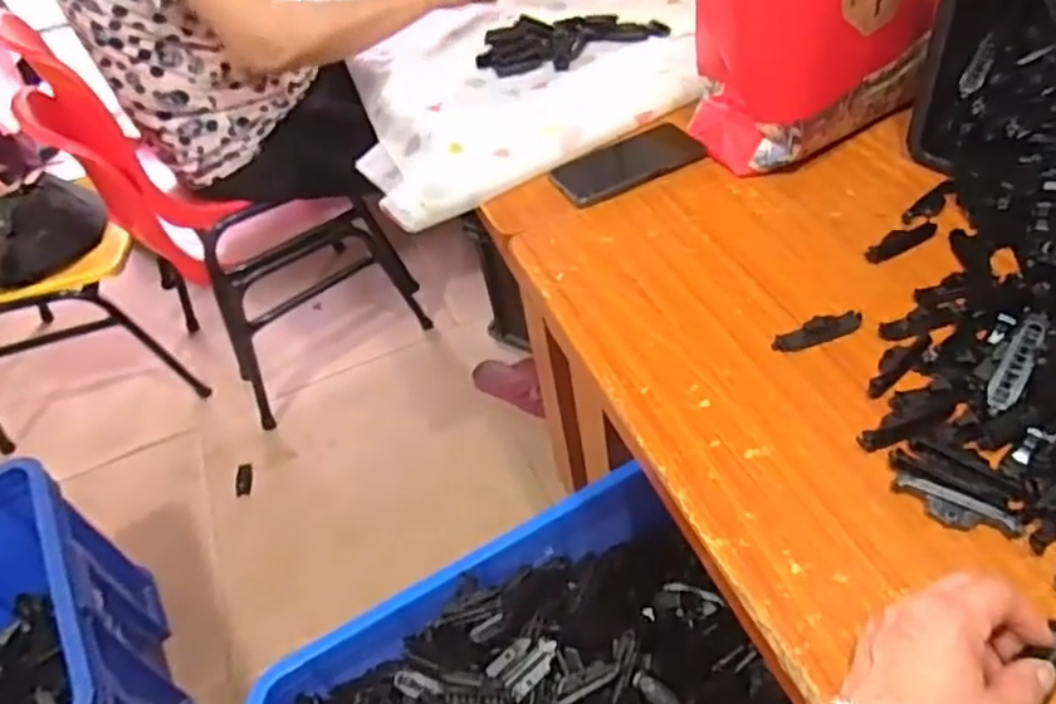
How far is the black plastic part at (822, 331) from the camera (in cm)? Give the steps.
Edge pixels: (771, 346), (863, 316)
Real size parallel to the image plane ≈ 8.2 cm
Size in pixels = √((863 - 771)² + (346 - 316)²) = 97 px
Focal length ≈ 750 px
Depth = focal length · real size / size in pixels = 750 · 8.2 / 97 = 63.4 cm
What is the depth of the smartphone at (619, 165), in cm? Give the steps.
Edge pixels: (562, 191), (691, 136)
Real size parallel to the image plane ≈ 15.6 cm
Size in pixels = √((691 - 562)² + (191 - 136)²) = 140 px
Depth = focal length · real size / size in pixels = 750 · 15.6 / 140 = 83.6 cm
